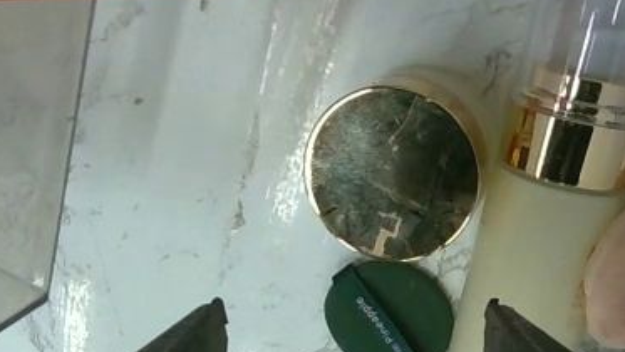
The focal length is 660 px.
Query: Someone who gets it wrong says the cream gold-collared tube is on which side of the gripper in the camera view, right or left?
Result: left
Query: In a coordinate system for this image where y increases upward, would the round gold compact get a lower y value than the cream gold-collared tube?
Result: yes
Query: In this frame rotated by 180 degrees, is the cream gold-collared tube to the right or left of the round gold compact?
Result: left
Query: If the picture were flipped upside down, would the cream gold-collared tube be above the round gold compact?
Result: no
